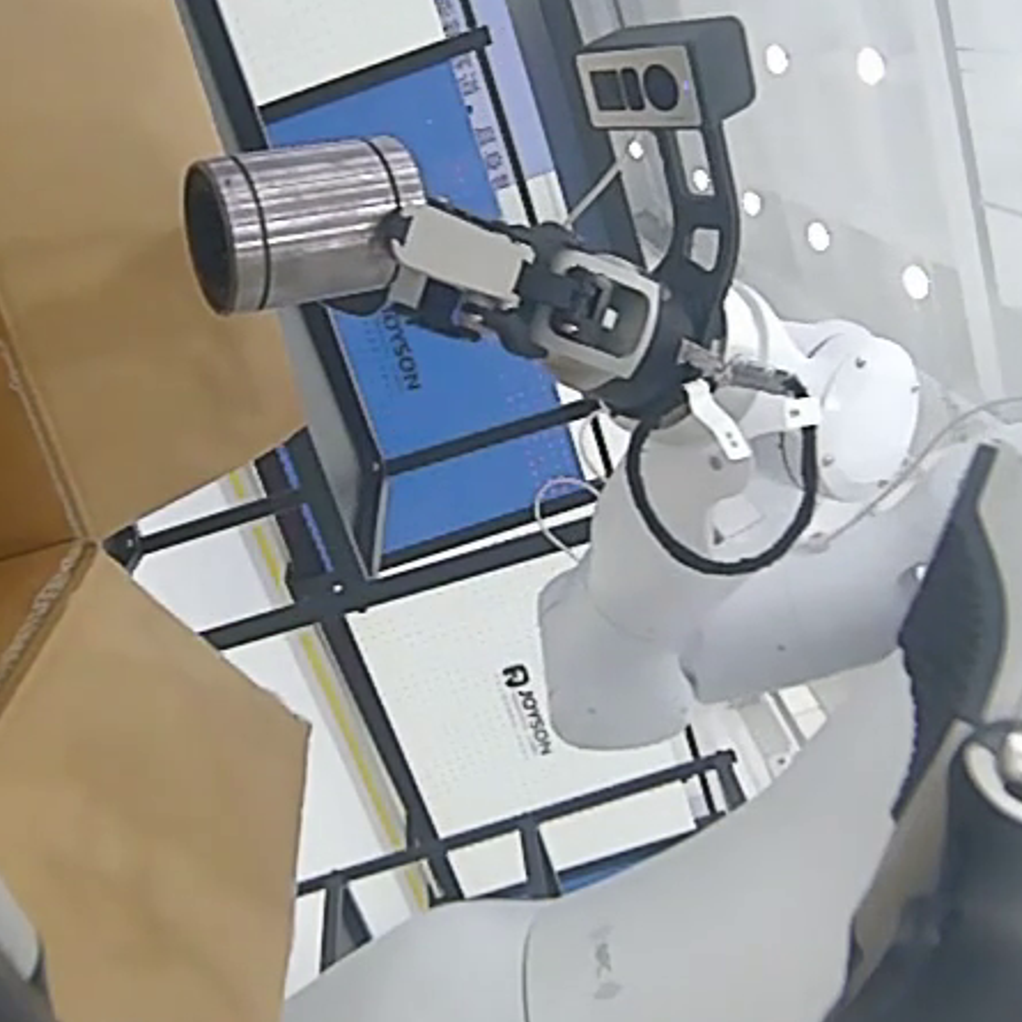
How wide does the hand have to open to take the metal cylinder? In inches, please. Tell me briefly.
Roughly 2.1 inches.
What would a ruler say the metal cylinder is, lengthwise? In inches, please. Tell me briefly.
2.9 inches, roughly.
